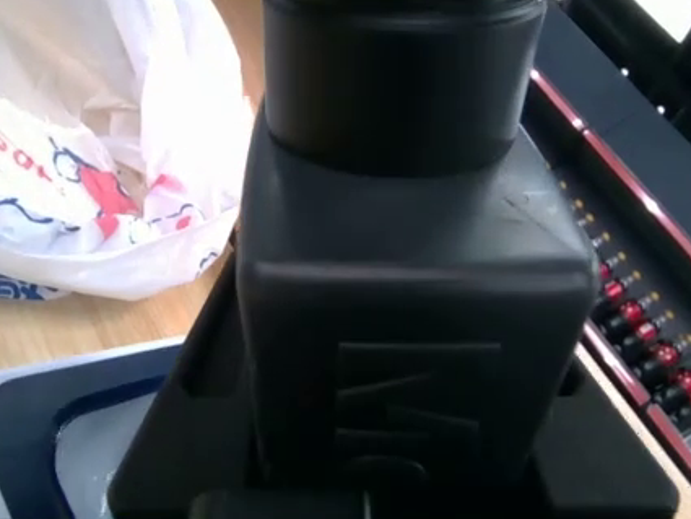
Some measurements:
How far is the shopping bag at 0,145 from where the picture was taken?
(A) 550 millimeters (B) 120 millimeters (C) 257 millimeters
(C) 257 millimeters
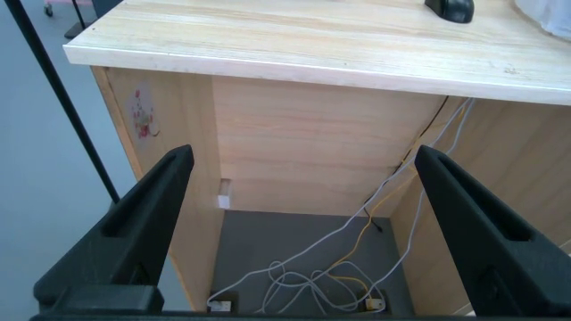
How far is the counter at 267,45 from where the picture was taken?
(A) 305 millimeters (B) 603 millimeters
(A) 305 millimeters
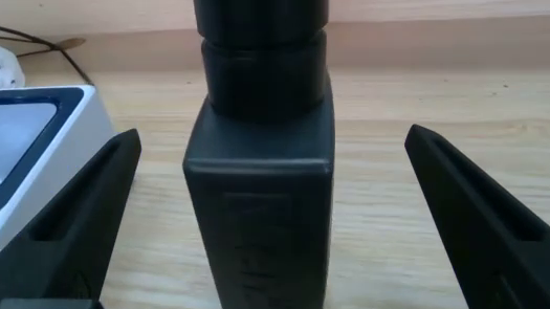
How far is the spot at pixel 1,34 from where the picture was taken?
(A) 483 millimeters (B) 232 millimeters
(A) 483 millimeters
